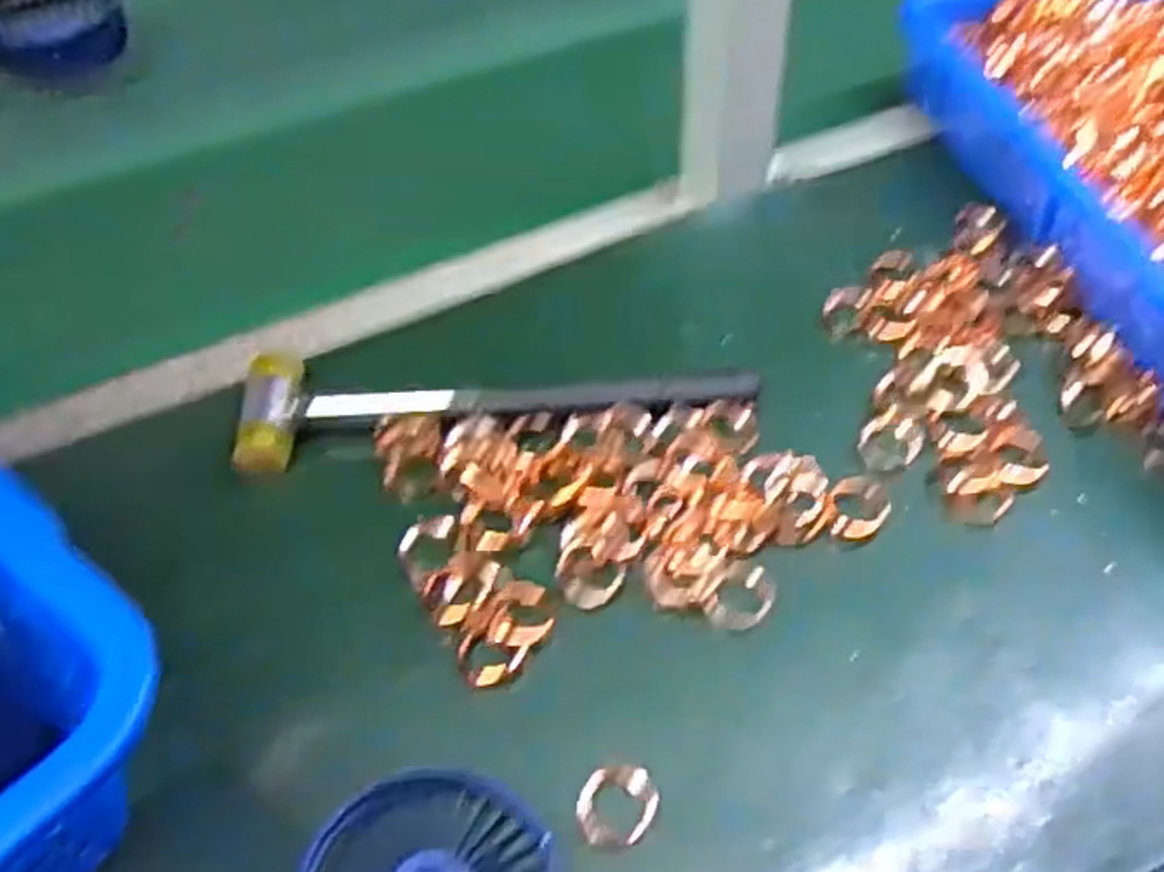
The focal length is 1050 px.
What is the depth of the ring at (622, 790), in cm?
39.0
